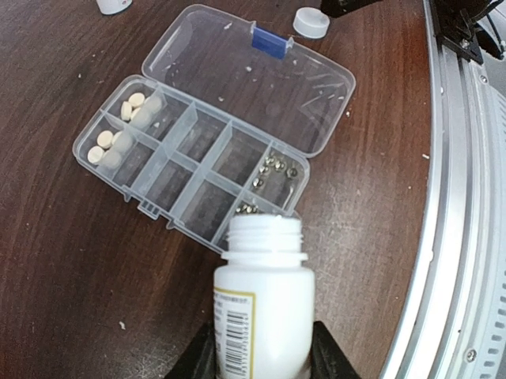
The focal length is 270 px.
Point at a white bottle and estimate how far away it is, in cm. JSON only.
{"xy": [264, 290], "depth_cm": 7.0}
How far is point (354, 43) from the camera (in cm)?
19.4
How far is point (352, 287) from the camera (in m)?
0.142
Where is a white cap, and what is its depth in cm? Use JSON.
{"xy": [311, 24], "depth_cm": 17.9}
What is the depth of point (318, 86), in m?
0.174
